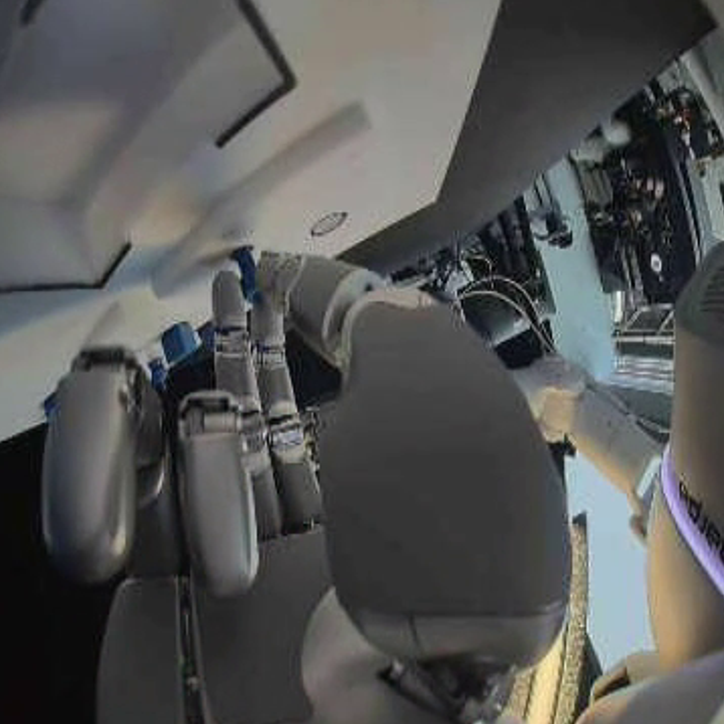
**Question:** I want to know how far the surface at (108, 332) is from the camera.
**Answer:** About 10.7 centimeters from the camera.

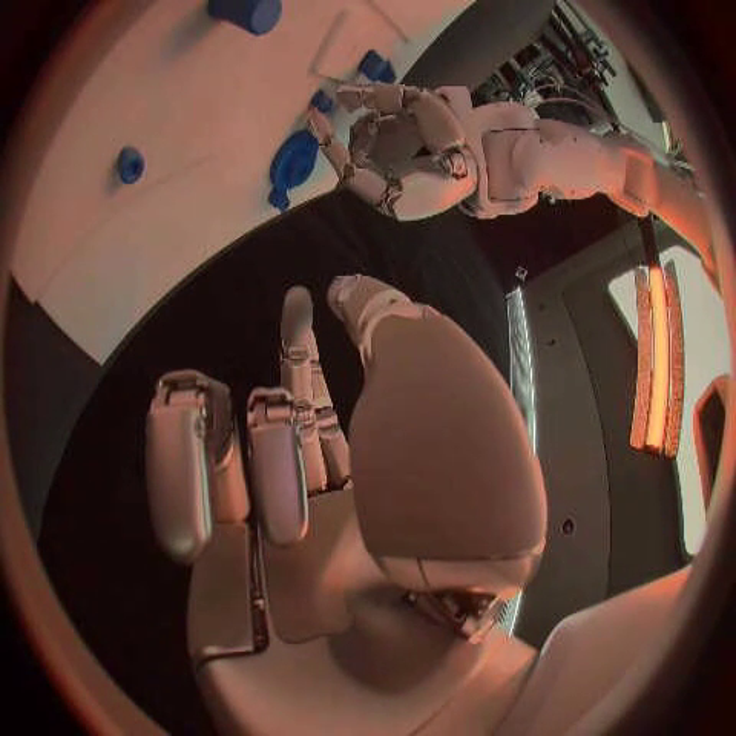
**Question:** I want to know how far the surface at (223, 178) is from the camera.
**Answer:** About 12.2 centimeters from the camera.

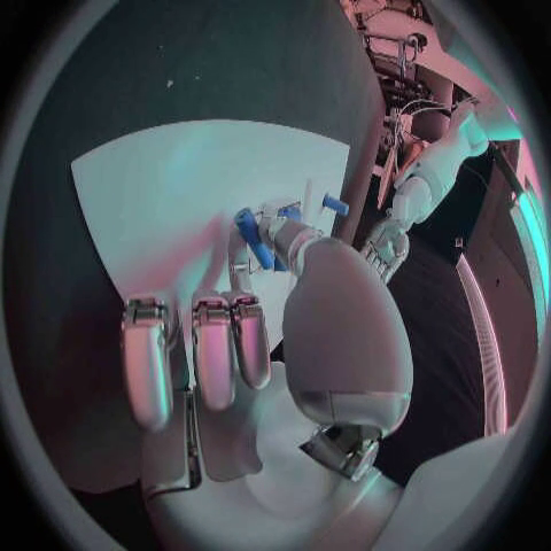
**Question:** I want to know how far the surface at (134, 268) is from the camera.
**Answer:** About 8.7 centimeters from the camera.

